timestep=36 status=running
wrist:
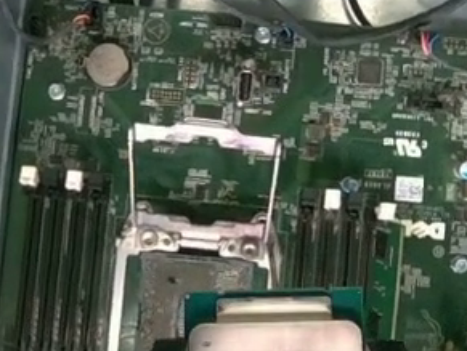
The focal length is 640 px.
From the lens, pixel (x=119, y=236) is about 30 centimetres away.
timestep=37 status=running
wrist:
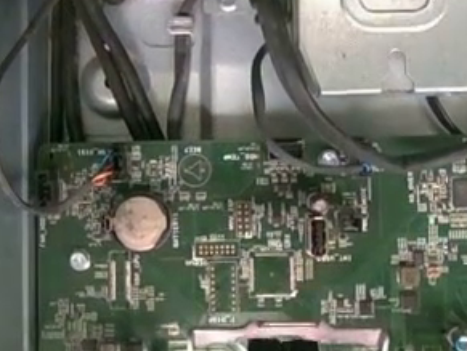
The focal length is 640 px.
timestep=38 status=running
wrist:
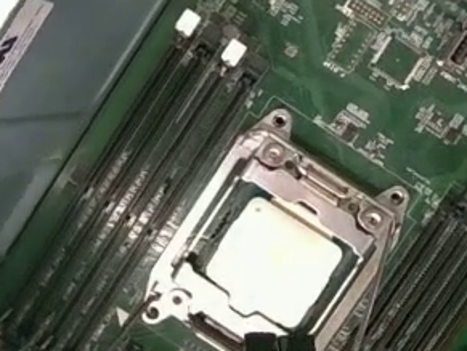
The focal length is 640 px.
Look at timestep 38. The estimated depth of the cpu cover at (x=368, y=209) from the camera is 25 centimetres.
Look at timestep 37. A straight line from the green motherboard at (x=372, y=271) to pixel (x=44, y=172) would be 13 centimetres long.
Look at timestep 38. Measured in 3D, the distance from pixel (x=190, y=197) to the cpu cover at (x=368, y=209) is 7 centimetres.
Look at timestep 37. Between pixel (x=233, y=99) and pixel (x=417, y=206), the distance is 8 centimetres.
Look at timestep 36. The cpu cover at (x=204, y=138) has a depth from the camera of 30 centimetres.
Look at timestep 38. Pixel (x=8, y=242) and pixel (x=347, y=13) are 17 centimetres apart.
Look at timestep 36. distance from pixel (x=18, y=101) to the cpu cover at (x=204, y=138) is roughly 9 centimetres
